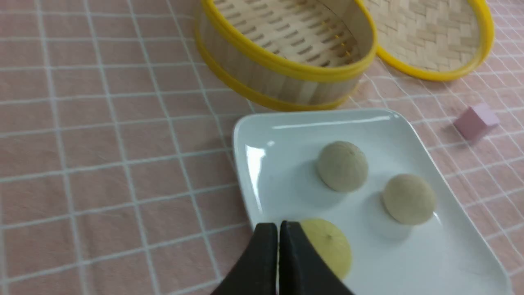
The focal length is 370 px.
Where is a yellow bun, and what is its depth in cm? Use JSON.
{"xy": [330, 246], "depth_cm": 29.3}
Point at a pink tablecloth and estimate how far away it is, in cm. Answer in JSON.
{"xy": [102, 143], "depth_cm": 34.0}
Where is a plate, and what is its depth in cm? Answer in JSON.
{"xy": [254, 135], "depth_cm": 37.6}
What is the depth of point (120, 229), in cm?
30.2
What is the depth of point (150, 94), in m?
0.387
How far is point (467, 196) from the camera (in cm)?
44.7
